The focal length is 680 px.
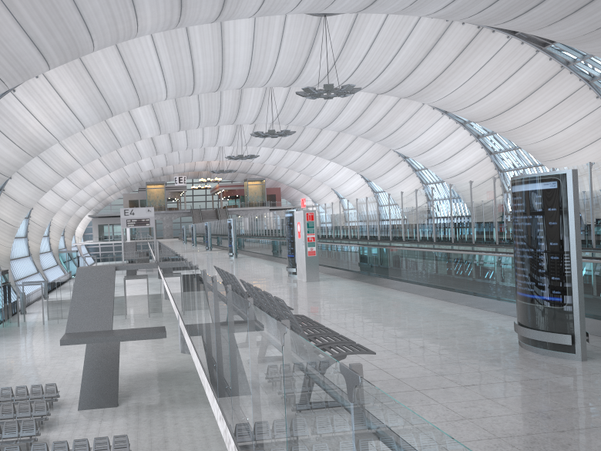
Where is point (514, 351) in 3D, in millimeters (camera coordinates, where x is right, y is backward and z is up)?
(2277, -7438, -1349)

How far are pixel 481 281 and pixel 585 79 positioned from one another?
136 ft

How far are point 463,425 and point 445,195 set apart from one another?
11233 mm

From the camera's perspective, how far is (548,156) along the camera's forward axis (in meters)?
54.7

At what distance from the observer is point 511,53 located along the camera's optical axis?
46.5m

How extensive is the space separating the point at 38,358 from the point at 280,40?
79.3 feet

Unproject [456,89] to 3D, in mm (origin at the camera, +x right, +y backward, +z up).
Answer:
(11325, -50369, 9872)

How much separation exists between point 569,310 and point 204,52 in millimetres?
39142

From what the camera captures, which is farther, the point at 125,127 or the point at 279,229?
the point at 125,127

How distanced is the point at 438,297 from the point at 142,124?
53.5 m

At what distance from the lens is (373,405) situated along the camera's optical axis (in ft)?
5.71

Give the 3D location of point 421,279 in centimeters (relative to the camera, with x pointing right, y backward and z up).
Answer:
(235, -1340, -105)

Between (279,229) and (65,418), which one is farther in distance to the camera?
(279,229)

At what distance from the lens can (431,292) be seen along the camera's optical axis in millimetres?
12749

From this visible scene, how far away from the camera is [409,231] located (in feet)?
58.7

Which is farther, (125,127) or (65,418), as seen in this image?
(125,127)

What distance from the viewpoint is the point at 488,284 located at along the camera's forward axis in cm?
1087

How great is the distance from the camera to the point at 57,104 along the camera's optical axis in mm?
42117

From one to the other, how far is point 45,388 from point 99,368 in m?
2.62

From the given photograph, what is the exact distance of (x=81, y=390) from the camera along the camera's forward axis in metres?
26.0

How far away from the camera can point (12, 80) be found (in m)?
28.8

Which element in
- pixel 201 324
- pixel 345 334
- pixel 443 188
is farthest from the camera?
pixel 443 188

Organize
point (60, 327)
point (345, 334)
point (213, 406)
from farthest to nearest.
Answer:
point (60, 327) > point (345, 334) > point (213, 406)
